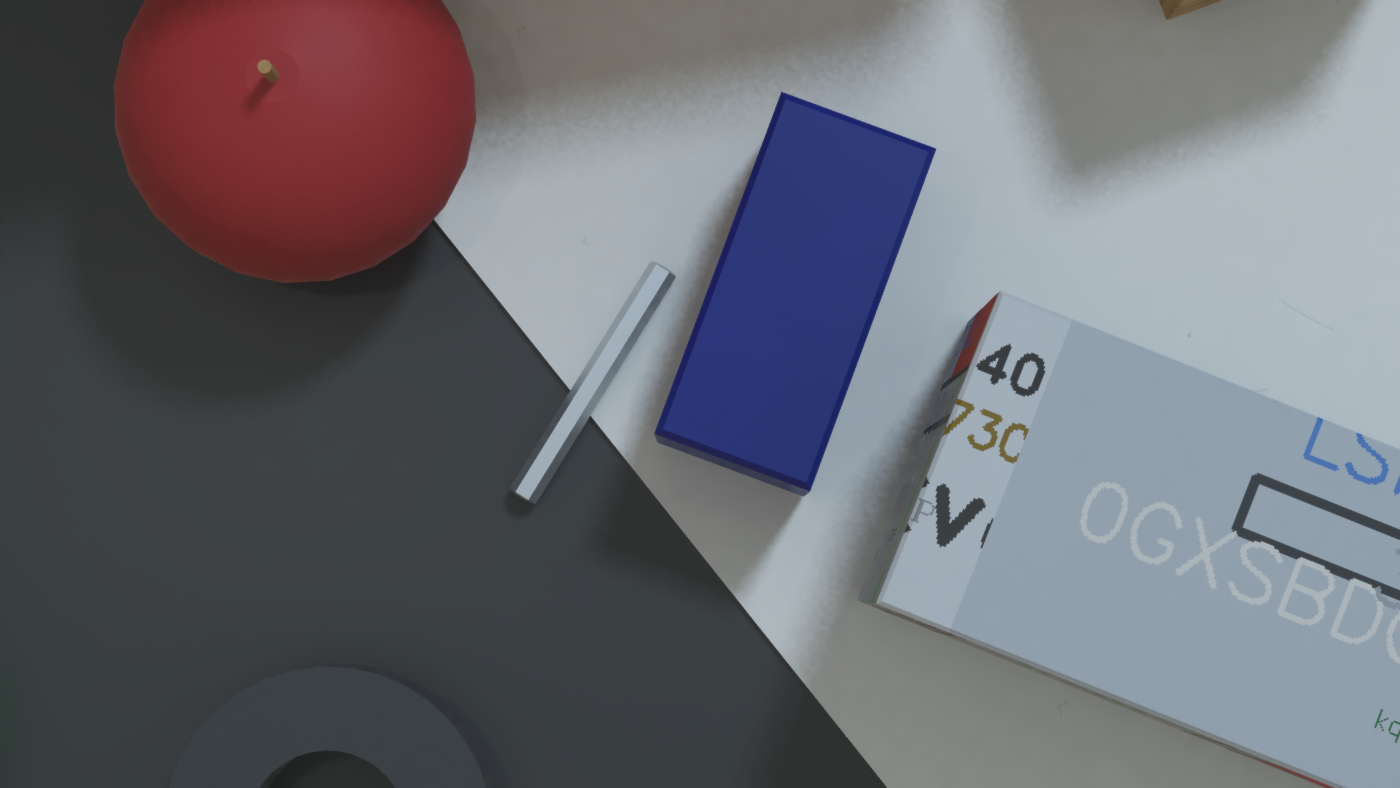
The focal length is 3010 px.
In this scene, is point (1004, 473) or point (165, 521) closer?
point (1004, 473)

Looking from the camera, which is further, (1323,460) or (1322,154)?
(1322,154)

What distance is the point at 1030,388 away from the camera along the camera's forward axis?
0.547 meters

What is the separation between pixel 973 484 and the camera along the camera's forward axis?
0.546 m

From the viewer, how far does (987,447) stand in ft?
1.792

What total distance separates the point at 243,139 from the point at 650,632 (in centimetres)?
13.5

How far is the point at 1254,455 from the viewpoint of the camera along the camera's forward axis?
0.546 m

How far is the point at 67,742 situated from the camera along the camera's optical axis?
2.017 ft

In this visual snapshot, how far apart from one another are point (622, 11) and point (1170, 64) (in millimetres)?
114

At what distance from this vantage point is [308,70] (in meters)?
0.557

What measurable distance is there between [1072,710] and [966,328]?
0.081 meters

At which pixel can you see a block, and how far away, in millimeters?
(794, 294), 577 millimeters

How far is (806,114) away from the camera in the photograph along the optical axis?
57.9cm

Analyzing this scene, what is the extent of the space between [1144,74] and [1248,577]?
0.411 ft

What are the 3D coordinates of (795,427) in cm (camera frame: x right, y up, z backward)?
(1.8, -0.6, -57.6)

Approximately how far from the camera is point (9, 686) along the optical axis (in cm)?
61.5

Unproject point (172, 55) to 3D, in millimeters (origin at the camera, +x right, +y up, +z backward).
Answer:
(-98, 63, -561)
